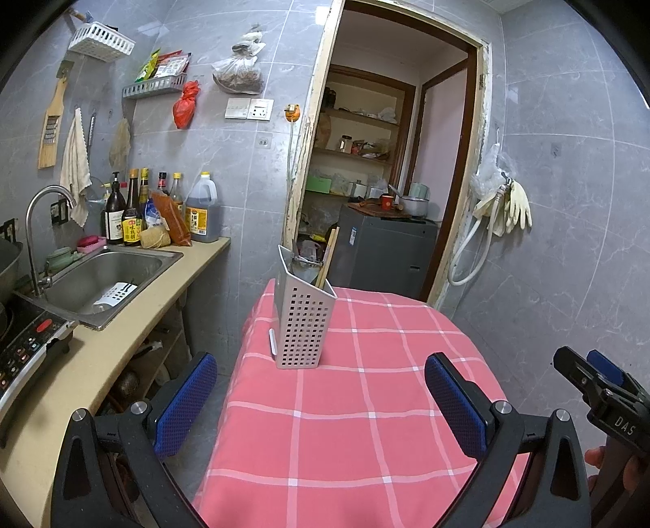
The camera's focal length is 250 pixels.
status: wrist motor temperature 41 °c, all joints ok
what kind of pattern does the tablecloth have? white checked lines on pink
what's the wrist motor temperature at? 41 °c
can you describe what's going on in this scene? it's a kitchen with grey tiled walls, a metal sink and bottles along a counter on the left, and a table with a pink cloth in the middle. a holder with utensils stands on the table, and an open doorway behind it shows shelves and a dark grey appliance or cabinet. black gripper jaws with blue pads reach in from the bottom of the view.
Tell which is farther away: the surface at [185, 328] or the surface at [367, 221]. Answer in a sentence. Between the surface at [367, 221] and the surface at [185, 328], the one that lies farther from the camera is the surface at [367, 221].
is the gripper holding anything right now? no, nothing
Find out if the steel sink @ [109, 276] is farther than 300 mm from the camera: Yes
